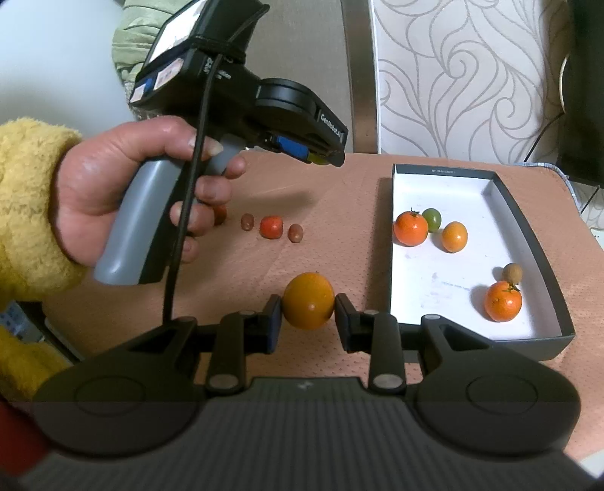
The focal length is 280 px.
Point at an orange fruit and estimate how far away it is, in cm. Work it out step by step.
Position in the image: (308, 301)
Edge pixels: (308, 272), (308, 330)
Size in the image = 330 − 272 = 58 px
True size ≈ 3.0 cm
Depth = focal length × true size ÷ size in the image = 280 × 3.0 ÷ 58 = 14.5 cm
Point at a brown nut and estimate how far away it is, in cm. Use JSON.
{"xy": [511, 272], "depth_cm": 23.1}
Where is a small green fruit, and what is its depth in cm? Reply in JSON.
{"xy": [432, 218], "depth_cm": 31.5}
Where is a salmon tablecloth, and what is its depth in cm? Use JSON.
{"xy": [339, 211], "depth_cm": 39.0}
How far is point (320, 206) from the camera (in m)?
0.409
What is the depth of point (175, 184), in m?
0.145
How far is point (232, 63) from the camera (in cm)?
12.5
